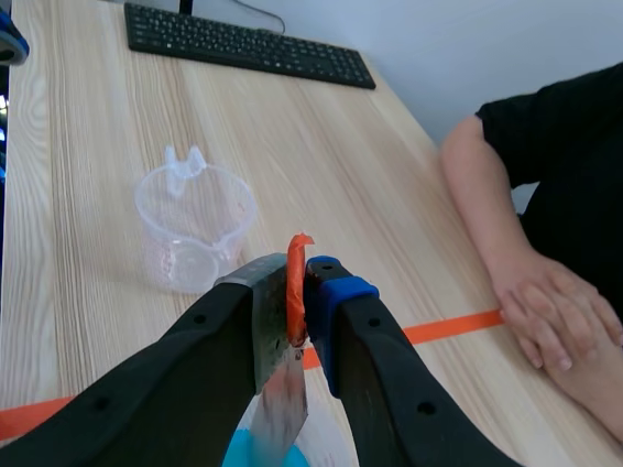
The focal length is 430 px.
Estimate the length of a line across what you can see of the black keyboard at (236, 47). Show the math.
Real span ≈ 41.2 cm
Opposite edges: (127, 26), (370, 74)
Span in pixels = √((370 - 127)² + (74 - 26)²) = 248 px
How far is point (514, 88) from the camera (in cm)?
82.6
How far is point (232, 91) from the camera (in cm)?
63.1
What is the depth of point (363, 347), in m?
0.083
